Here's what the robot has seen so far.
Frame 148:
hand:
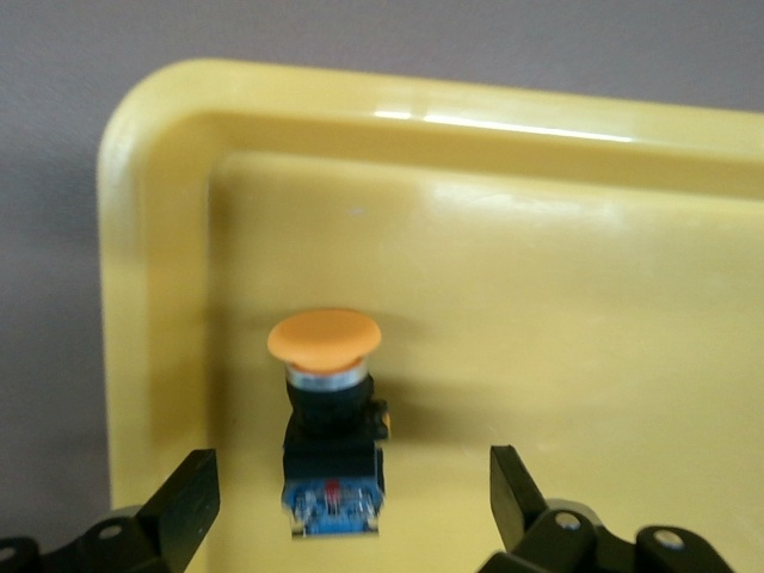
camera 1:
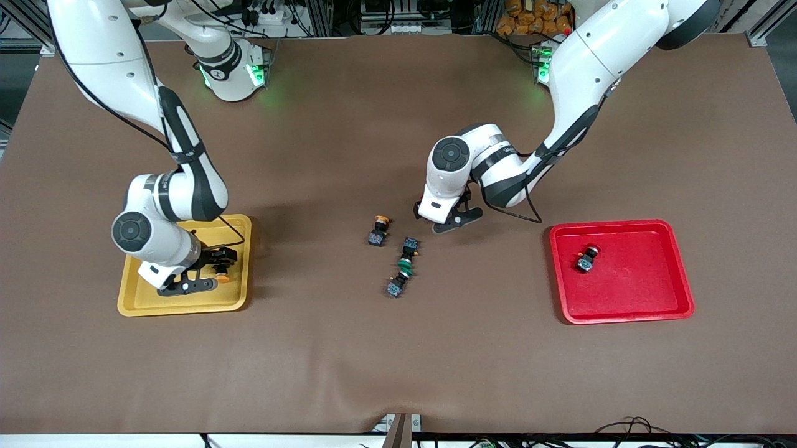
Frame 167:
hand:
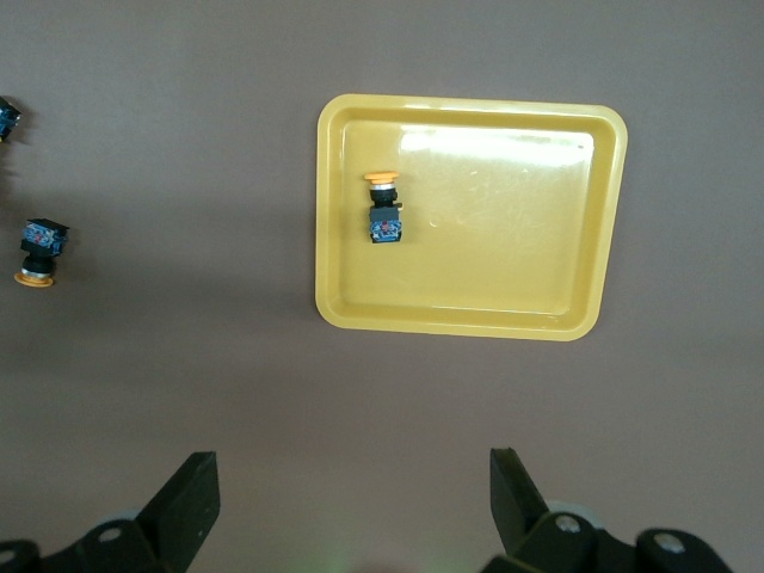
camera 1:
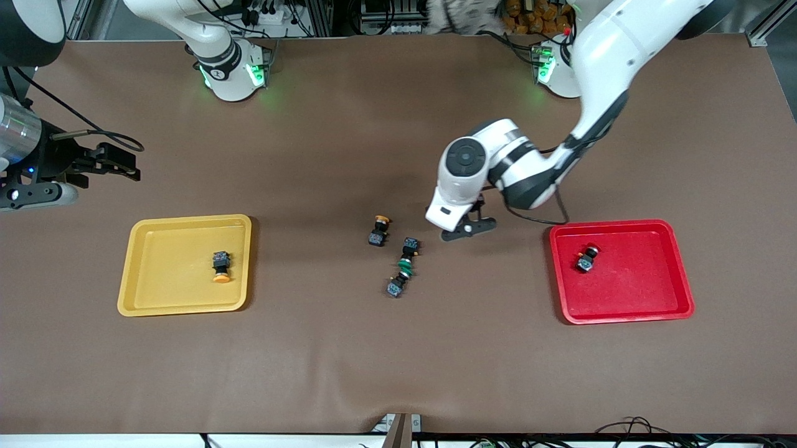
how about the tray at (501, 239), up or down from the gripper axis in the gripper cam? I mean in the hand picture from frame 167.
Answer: up
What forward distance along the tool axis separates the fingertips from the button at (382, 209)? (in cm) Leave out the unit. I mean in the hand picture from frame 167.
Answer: 36.9
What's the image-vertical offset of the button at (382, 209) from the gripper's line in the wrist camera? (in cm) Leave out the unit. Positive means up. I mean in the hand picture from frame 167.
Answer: 10.6
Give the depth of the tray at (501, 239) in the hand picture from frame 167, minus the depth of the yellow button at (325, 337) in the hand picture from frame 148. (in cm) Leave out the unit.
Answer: 38.8
